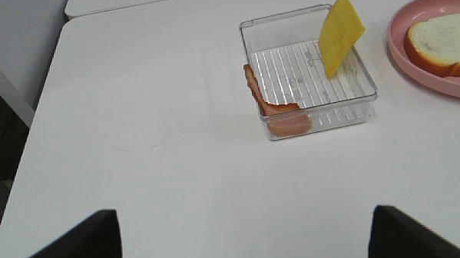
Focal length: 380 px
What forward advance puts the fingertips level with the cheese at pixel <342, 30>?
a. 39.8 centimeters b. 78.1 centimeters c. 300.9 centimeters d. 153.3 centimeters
a
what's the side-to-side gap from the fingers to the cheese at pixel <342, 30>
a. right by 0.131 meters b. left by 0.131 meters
a
